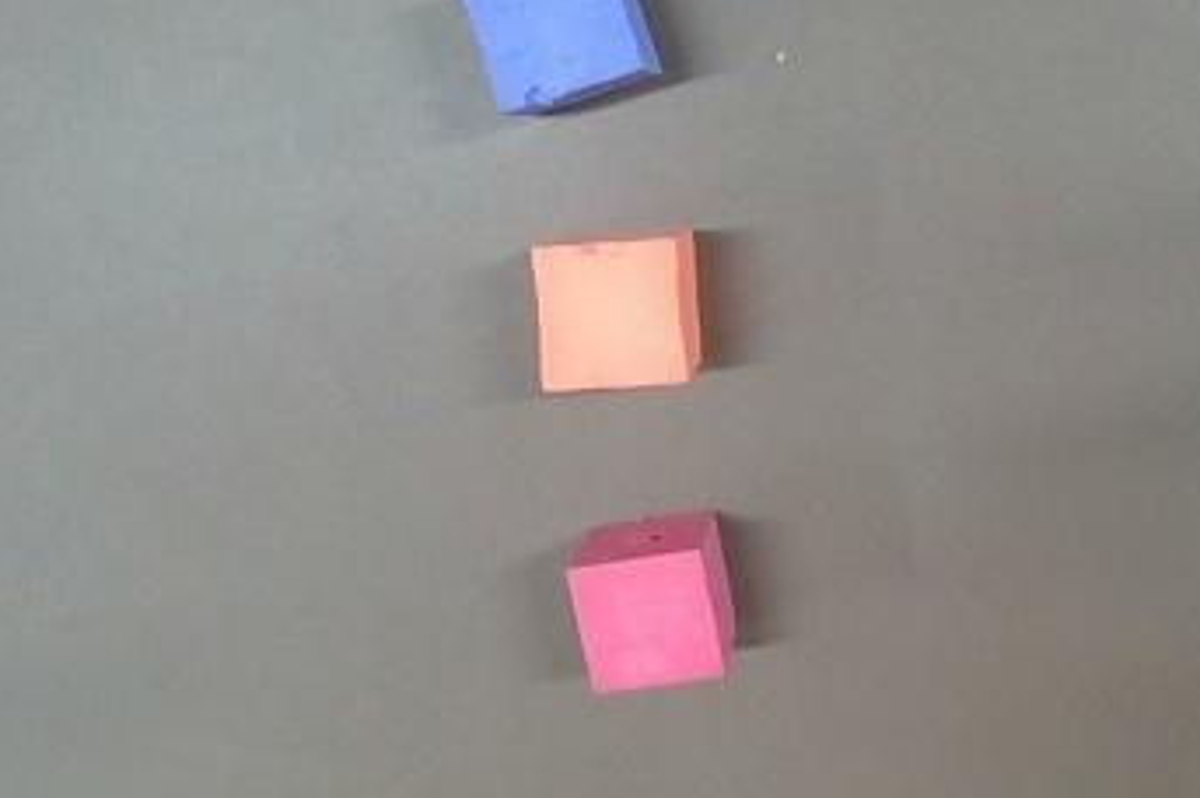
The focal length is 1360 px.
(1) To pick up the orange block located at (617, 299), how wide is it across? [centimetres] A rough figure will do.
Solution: 6 cm
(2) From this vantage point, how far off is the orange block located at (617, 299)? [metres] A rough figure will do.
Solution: 0.56 m
